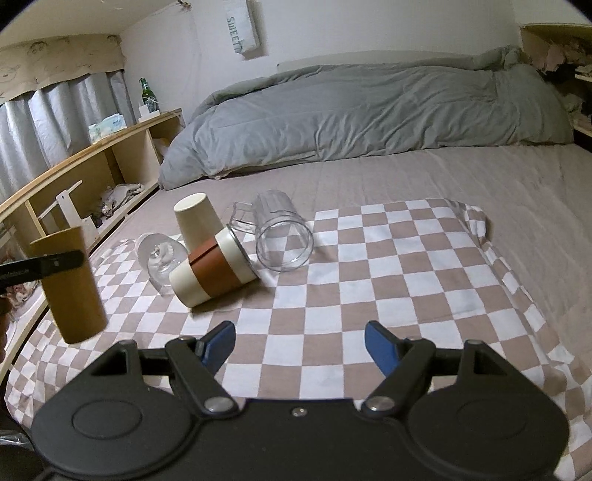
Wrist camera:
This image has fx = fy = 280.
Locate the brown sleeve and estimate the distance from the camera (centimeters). (215, 266), 31 centimeters
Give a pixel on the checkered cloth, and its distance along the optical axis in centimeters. (370, 281), 31 centimeters
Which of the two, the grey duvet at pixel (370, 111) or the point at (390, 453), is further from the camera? The grey duvet at pixel (370, 111)
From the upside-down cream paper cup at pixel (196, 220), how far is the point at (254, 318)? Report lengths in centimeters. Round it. 17 centimeters
